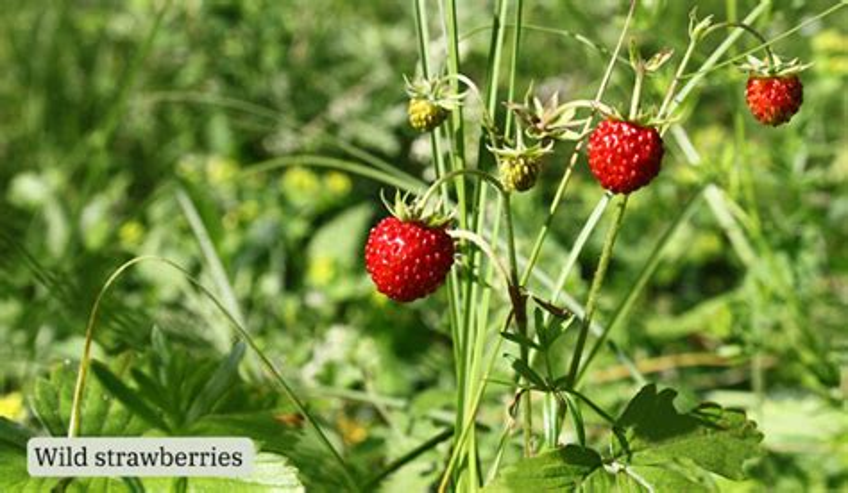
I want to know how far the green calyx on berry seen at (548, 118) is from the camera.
25.2 cm
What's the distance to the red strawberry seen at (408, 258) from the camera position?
24.7 cm
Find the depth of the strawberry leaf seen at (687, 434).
26.1 cm
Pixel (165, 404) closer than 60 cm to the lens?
yes
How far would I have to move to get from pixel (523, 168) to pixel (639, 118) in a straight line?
1.7 cm
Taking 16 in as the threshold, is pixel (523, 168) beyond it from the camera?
no
